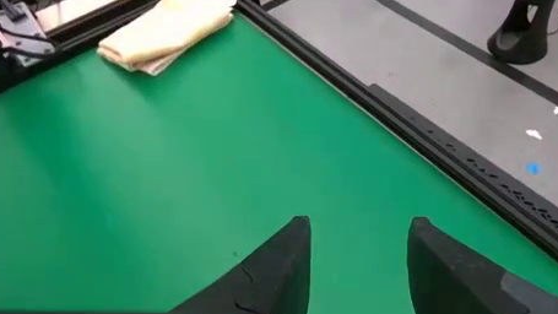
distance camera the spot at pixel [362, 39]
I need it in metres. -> 1.930 metres.
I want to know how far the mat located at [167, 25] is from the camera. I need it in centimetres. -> 64.8 centimetres.
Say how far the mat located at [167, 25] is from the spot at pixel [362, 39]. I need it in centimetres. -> 145.8 centimetres.
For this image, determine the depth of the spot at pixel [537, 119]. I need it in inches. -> 58.1 inches.
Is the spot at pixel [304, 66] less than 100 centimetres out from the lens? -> Yes.
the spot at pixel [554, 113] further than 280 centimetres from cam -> No.
